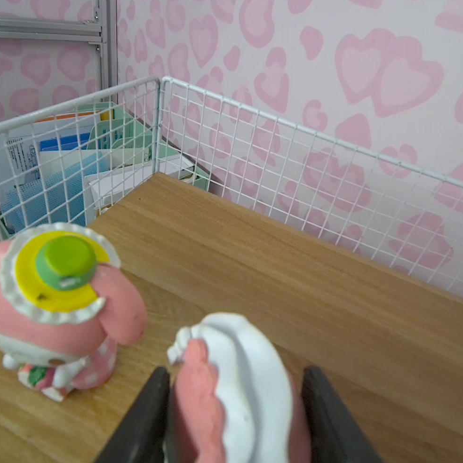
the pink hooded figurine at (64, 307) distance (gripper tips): 5.5 centimetres.
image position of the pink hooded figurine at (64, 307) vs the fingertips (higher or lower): Higher.
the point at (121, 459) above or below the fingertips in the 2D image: Below.
